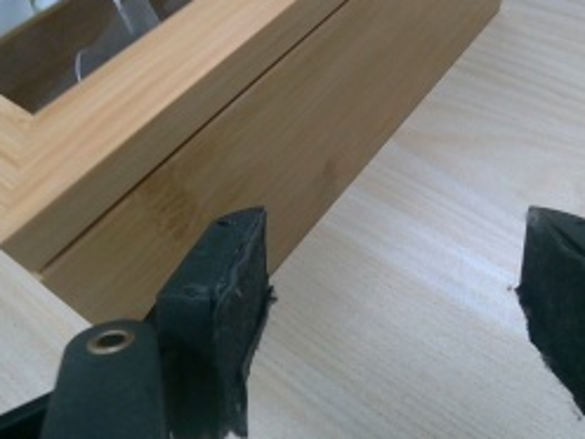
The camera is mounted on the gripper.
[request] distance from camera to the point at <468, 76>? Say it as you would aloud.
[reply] two hundred twenty-four millimetres
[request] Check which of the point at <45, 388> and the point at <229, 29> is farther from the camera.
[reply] the point at <45, 388>
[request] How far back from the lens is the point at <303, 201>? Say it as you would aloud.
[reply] one hundred seventy-six millimetres
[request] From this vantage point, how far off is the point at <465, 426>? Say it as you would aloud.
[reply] one hundred forty-three millimetres
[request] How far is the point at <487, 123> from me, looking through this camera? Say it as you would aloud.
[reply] two hundred six millimetres
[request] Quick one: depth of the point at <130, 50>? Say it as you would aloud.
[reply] one hundred twenty-four millimetres
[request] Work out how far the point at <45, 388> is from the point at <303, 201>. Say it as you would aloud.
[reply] one hundred three millimetres
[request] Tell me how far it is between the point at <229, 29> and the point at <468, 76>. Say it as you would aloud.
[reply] one hundred thirty-nine millimetres
